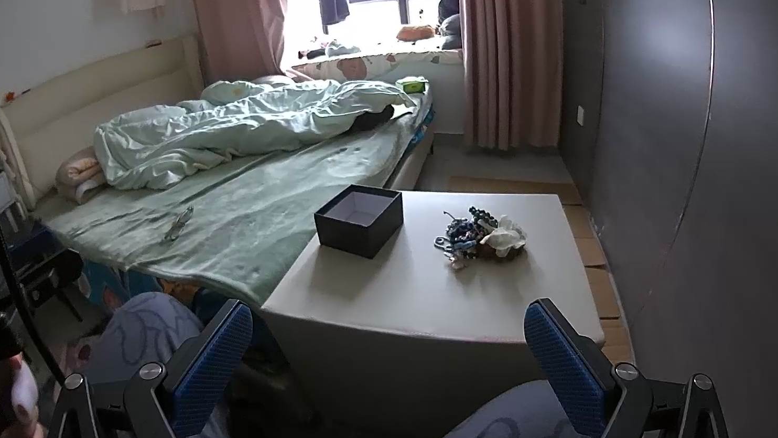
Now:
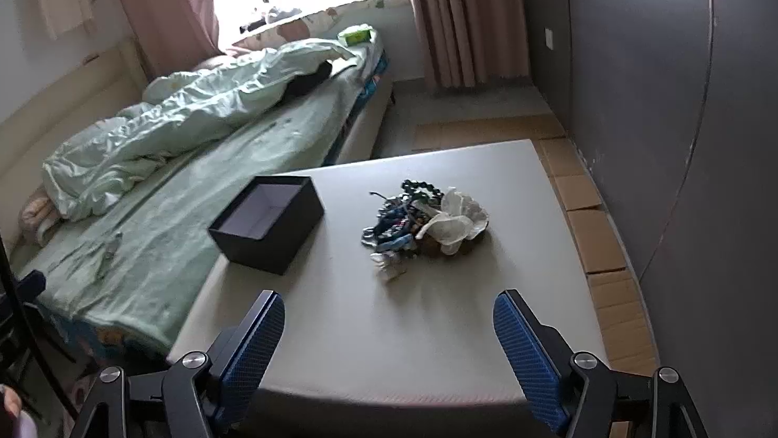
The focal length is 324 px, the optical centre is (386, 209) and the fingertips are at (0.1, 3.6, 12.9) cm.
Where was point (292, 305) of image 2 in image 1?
[383, 278]
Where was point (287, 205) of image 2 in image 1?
[385, 209]
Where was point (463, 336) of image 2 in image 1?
[509, 306]
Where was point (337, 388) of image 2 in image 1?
[422, 330]
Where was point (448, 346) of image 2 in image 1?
[499, 311]
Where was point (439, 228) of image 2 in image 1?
[495, 239]
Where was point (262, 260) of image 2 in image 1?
[357, 245]
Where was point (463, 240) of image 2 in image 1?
[511, 247]
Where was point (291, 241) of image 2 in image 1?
[382, 235]
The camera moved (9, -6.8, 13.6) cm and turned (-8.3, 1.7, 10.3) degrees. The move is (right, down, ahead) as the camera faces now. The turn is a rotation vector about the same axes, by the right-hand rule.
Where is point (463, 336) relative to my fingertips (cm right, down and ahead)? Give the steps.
Same point in image 1: (509, 306)
Lens distortion: small
Corrected for the turn = (509, 306) rotated by (8.3, -1.7, -10.3) degrees = (506, 235)
Parallax in y = 235 - 336 = -101 px
Pixels from centre = 235 - 209 = 26 px
Depth = (focal length * move down - pixels from centre * move ahead) / parallax = (324 * (-6.8) - 26 * 13.6) / (-101) = (-2203.2 - 353.6) / (-101) = -2556.8 / (-101) = 25.3 cm
Right of the camera: about 6.4 cm
Down from the camera: about 10.6 cm
Offset = (right, down, depth) - fingertips = (6.4, 10.6, 25.3) - (0.1, 3.6, 12.9) = (6.3, 7.0, 12.4) cm
Would the fingertips close on that exact spot? no
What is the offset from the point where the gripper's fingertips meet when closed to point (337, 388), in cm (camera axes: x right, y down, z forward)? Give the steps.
Same point in image 1: (422, 330)
Lens distortion: too large to triangulate
Depth by eye: about 23.2 cm
Right of the camera: about -4.0 cm
Down from the camera: about 14.5 cm
Offset = (right, down, depth) - fingertips = (-4.0, 14.5, 23.2) - (0.1, 3.6, 12.9) = (-4.1, 10.9, 10.3) cm
Would the fingertips close on that exact spot? no
